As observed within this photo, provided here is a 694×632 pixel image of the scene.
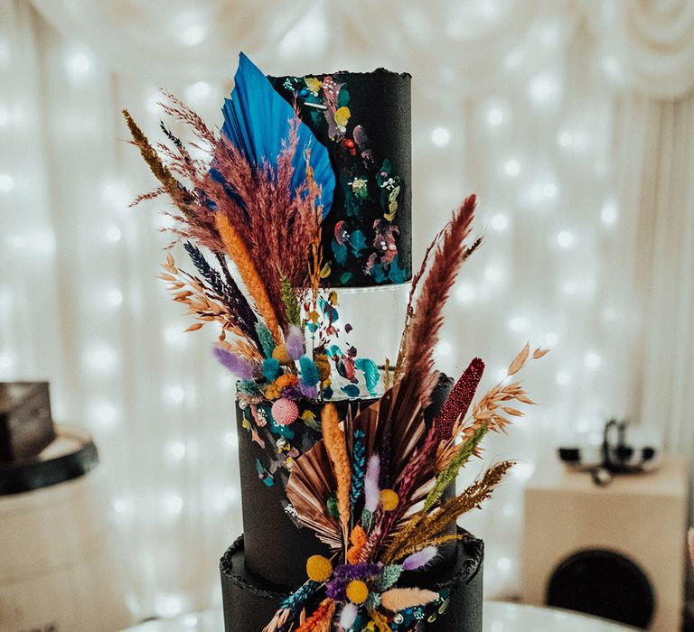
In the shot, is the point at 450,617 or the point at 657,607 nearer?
the point at 450,617

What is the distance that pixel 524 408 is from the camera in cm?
236

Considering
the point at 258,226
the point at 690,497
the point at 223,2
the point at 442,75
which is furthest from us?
the point at 690,497

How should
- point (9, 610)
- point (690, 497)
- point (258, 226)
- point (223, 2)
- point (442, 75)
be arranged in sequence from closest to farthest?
point (258, 226) < point (9, 610) < point (223, 2) < point (442, 75) < point (690, 497)

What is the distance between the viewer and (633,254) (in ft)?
7.61

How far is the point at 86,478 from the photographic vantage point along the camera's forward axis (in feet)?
3.74

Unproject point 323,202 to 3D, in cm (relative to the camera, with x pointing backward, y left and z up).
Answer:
(-79, 3, 13)

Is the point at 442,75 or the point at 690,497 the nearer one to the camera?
the point at 442,75

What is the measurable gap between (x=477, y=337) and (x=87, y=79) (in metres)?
1.39

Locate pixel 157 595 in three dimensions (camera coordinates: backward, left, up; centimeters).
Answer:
(-208, 56, -83)

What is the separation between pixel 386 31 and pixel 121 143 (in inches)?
29.5

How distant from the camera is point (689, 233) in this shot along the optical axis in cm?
224

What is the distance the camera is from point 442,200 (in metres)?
2.19

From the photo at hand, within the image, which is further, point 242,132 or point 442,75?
point 442,75

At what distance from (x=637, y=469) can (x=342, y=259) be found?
5.36ft

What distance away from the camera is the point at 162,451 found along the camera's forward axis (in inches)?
79.7

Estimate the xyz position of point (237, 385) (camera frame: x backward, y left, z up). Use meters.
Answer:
(-0.83, 0.13, -0.08)

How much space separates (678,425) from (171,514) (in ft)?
5.43

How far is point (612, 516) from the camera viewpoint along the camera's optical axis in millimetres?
2008

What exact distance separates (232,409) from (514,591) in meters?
1.19

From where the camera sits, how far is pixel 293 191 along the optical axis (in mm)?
766

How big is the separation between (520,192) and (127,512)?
1.55m

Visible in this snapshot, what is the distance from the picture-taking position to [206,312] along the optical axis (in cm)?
76
